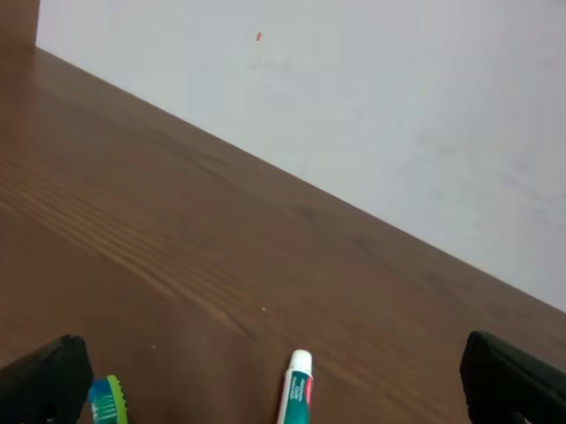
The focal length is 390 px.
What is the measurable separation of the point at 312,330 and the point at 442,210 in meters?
0.343

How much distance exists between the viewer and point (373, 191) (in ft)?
2.031

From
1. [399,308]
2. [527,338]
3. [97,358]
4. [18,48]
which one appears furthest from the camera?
[18,48]

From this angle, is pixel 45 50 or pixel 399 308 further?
pixel 45 50

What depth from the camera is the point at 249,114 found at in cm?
61.0

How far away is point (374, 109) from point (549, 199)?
10.97 inches

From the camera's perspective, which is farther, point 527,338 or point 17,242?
point 527,338

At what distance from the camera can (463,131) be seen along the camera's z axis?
21.77 inches

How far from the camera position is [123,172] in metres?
0.447

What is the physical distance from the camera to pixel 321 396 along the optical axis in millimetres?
306

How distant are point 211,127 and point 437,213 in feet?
1.245

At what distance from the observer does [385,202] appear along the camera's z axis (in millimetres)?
621

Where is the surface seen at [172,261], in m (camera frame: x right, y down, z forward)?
(-0.103, 0.046, 0.359)

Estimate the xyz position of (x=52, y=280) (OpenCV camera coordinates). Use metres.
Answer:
(-0.175, 0.052, 0.288)

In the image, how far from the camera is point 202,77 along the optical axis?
0.602 m

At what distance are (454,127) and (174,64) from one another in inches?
16.68

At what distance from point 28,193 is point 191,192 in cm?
17.2

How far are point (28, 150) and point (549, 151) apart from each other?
2.117ft

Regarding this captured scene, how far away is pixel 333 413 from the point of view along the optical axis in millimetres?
297

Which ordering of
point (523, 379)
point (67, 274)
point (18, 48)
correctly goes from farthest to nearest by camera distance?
point (18, 48) > point (67, 274) > point (523, 379)

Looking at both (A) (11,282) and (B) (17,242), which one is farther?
(B) (17,242)

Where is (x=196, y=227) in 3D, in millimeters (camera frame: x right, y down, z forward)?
(-93, 17, 417)

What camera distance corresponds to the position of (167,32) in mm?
586
